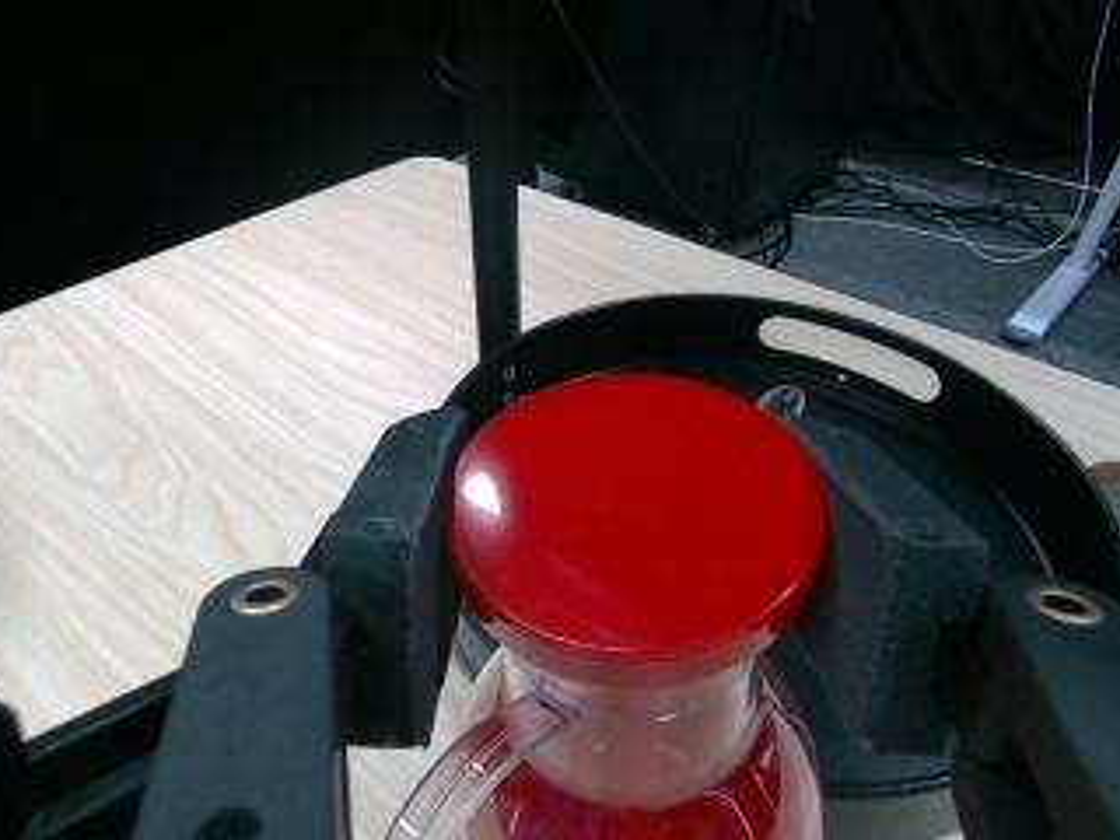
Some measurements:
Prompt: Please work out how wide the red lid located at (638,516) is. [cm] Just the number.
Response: 3.9

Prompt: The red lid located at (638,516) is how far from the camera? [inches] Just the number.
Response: 3.1

